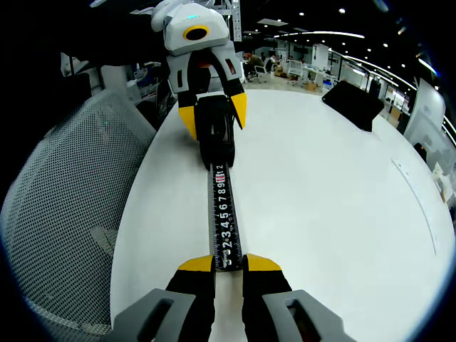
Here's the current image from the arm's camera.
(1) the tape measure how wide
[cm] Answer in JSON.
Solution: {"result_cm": 2.6}
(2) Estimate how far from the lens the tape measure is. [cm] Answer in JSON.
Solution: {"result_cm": 14.7}
